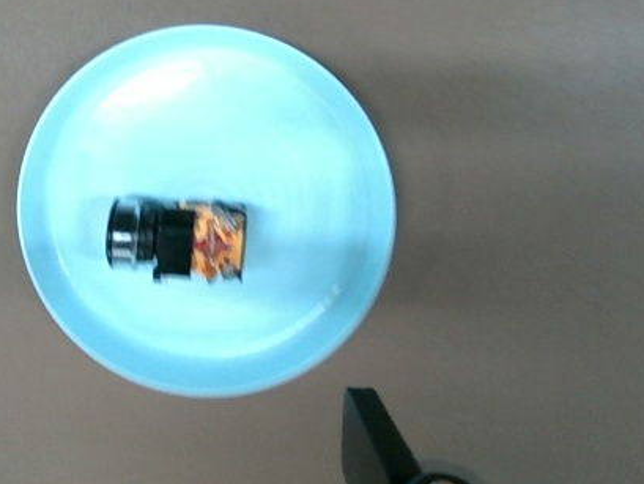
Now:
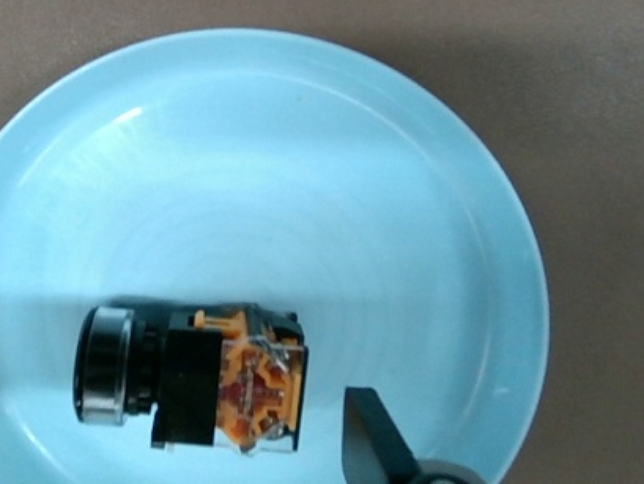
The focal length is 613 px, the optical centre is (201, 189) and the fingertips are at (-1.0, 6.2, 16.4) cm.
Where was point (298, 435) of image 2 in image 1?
[241, 271]
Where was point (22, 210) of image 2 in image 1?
[72, 141]
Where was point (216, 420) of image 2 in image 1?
[192, 262]
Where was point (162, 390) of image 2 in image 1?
[159, 245]
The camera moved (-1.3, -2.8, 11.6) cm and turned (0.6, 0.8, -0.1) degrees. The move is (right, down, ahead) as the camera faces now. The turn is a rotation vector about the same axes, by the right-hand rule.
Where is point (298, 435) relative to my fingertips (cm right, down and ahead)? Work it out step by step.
In image 1: (241, 271)
Lens distortion: small
With the camera's turn undone = (241, 271) rotated by (-0.6, -0.8, 0.1) degrees = (232, 278)
Parallax in y = 278 - 435 = -157 px
Pixels from centre = 278 - 189 = 89 px
Depth = (focal length * move down - pixels from centre * move ahead) / parallax = (613 * (-2.8) - 89 * 11.6) / (-157) = (-1716.4 - 1032.4) / (-157) = -2748.8 / (-157) = 17.5 cm
Right of the camera = (x - centre x) * depth / focal length = (298 - 201) * 17.5 / 613 = 2.8 cm
Down from the camera = (y - centre y) * depth / focal length = (435 - 189) * 17.5 / 613 = 7.0 cm
From the fingertips = (right, down, depth) - fingertips = (2.8, 7.0, 17.5) - (-1.0, 6.2, 16.4) = (3.8, 0.8, 1.1) cm
Between the fingers? maybe
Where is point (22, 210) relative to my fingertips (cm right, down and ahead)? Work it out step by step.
In image 1: (72, 141)
Lens distortion: small
With the camera's turn undone = (72, 141) rotated by (-0.6, -0.8, 0.1) degrees = (63, 147)
Parallax in y = 147 - 210 = -63 px
Pixels from centre = 147 - 189 = -42 px
Depth = (focal length * move down - pixels from centre * move ahead) / parallax = (613 * (-2.8) - (-42) * 11.6) / (-63) = (-1716.4 - (-487.2)) / (-63) = -1229.2 / (-63) = 19.5 cm
Right of the camera = (x - centre x) * depth / focal length = (22 - 201) * 19.5 / 613 = -5.7 cm
Down from the camera = (y - centre y) * depth / focal length = (210 - 189) * 19.5 / 613 = 0.7 cm
From the fingertips = (right, down, depth) - fingertips = (-5.7, 0.7, 19.5) - (-1.0, 6.2, 16.4) = (-4.7, -5.5, 3.1) cm
Between the fingers? no
